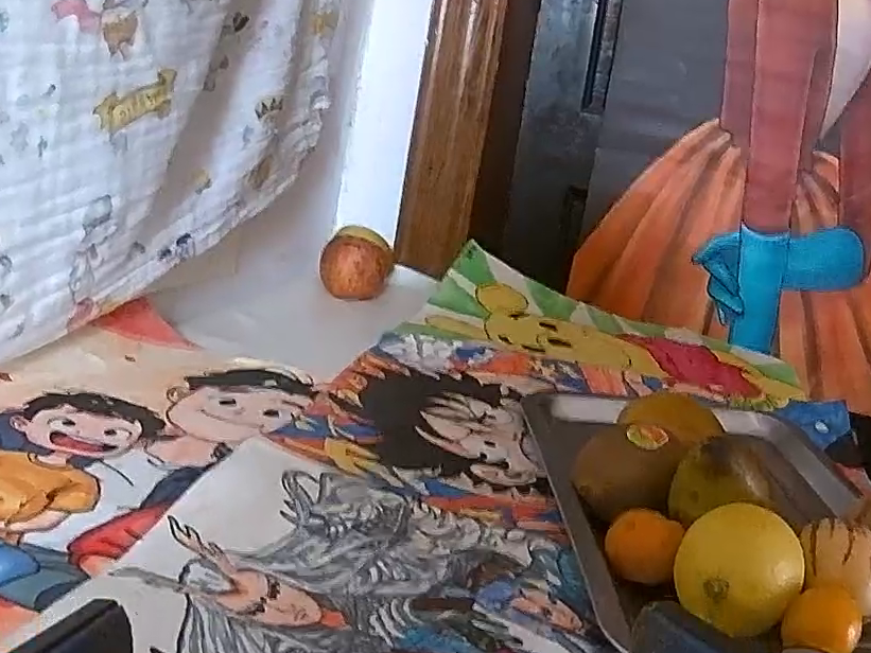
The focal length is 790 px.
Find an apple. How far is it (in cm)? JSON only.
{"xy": [354, 266], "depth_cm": 70.0}
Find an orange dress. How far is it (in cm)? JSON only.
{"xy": [867, 343], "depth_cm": 95.6}
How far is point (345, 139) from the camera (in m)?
0.780
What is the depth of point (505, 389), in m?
0.548
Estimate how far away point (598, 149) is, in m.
0.938
